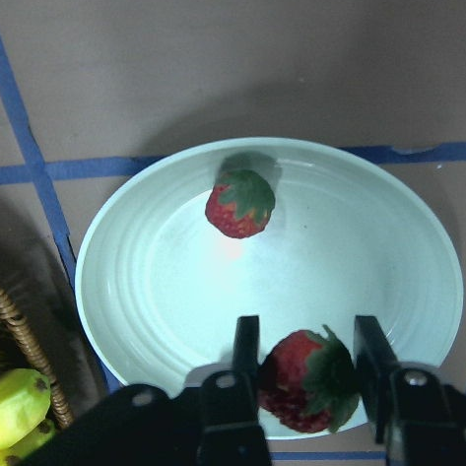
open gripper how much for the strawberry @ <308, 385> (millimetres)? About 31 mm.
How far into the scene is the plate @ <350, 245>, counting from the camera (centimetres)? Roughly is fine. The camera is 24 cm from the plate @ <350, 245>.
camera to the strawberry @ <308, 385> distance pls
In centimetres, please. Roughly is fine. The strawberry @ <308, 385> sits about 14 cm away.
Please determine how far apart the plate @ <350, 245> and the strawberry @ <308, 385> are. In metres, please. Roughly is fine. Roughly 0.11 m.
